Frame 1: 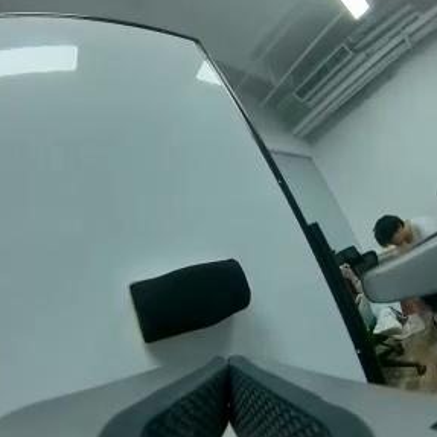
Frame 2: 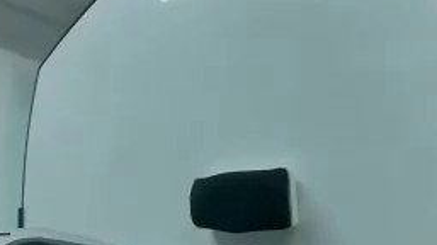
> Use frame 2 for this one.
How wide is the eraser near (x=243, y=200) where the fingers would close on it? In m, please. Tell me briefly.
Roughly 0.053 metres.
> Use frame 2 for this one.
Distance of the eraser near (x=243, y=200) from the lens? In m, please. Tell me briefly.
Maybe 0.218 metres.
